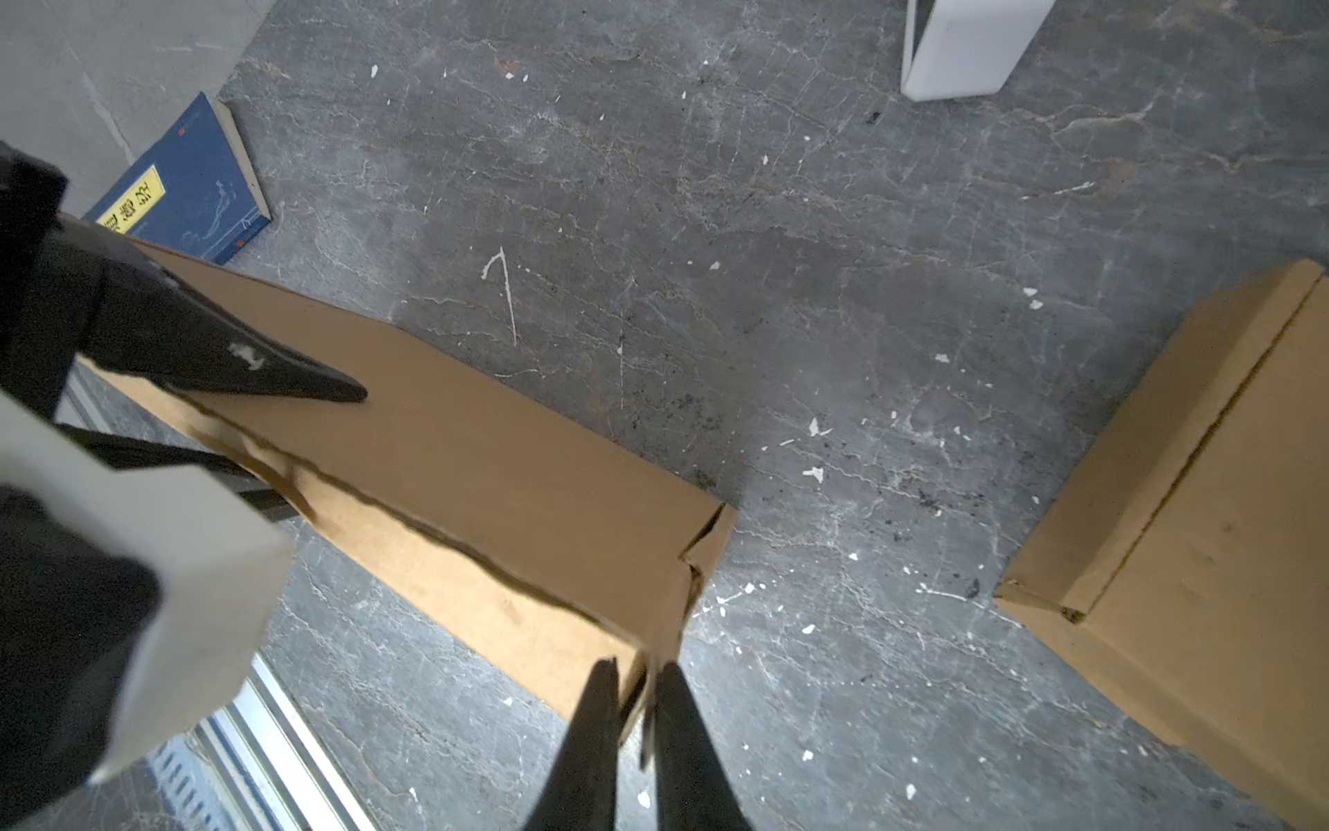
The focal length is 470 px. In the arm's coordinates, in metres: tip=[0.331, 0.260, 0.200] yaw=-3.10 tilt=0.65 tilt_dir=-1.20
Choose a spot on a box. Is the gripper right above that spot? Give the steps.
Box: pixel (1165, 578)
Spot straight below the gripper: (706, 555)
Offset right in the image ≈ 0.181 m
Offset up in the image ≈ 0.004 m
Image right, in the arm's axes = (cos(yaw), sin(yaw)) = (cos(-3.10), sin(-3.10)) = (-0.999, -0.042)
Image up, in the arm's axes = (-sin(yaw), cos(yaw)) = (0.042, -0.999)
Move = offset right × image right + offset up × image up = 0.181 × (-0.999, -0.042) + 0.004 × (0.042, -0.999) = (-0.181, -0.012) m
New position = tip + move = (0.331, 0.260) + (-0.181, -0.012) = (0.150, 0.248) m
Length of the move = √((-0.181)² + (-0.012)²) = 0.181 m
Lined up (within 0.02 m)? 0.181 ≥ 0.02, so no
